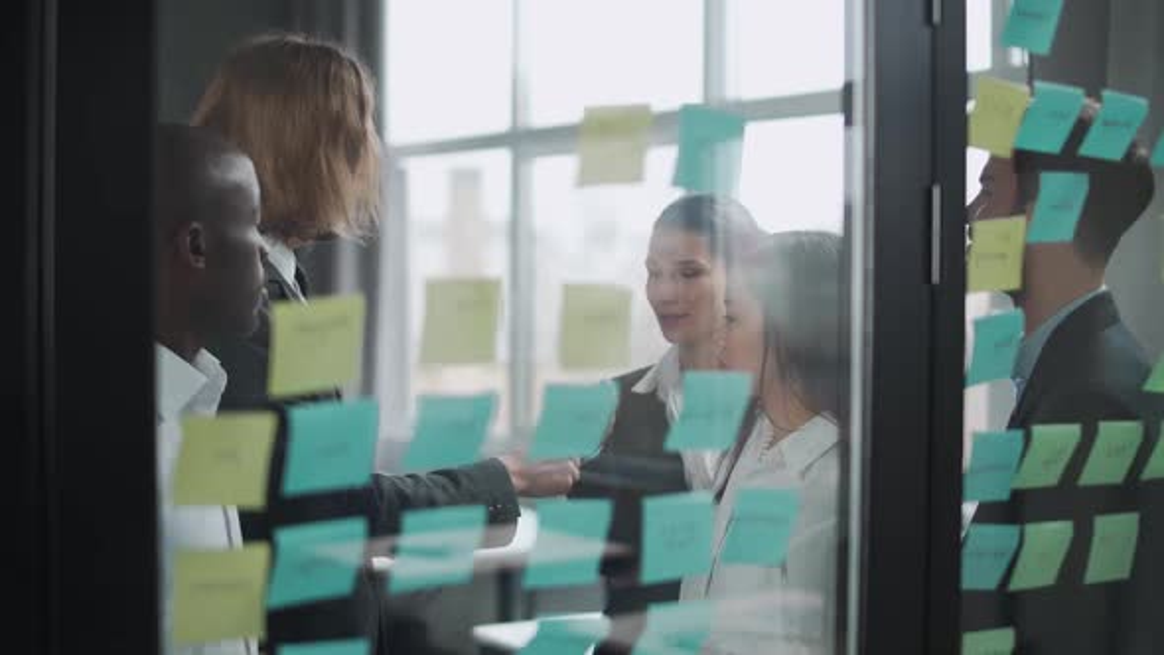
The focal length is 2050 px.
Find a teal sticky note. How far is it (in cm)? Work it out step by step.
Pixel: (316, 561)
Edge pixels: (267, 596), (365, 525)
Size in pixels = √((365 − 267)² + (596 − 525)²) = 121 px
True size ≈ 9.7 cm
Distance = focal length × true size / size in pixels = 2050 × 9.7 / 121 = 164.3 cm
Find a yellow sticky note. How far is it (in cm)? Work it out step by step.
Pixel: (223, 460)
Edge pixels: (174, 502), (273, 417)
Size in pixels = √((273 − 174)² + (502 − 417)²) = 130 px
True size ≈ 10.0 cm
Distance = focal length × true size / size in pixels = 2050 × 10.0 / 130 = 157.7 cm
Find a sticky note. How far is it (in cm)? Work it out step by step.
Pixel: (314, 344)
Edge pixels: (271, 395), (360, 294)
Size in pixels = √((360 − 271)² + (395 − 294)²) = 135 px
True size ≈ 10.6 cm
Distance = focal length × true size / size in pixels = 2050 × 10.6 / 135 = 161.0 cm
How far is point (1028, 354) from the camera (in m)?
2.103
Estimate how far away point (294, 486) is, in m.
1.617
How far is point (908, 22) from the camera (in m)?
1.913
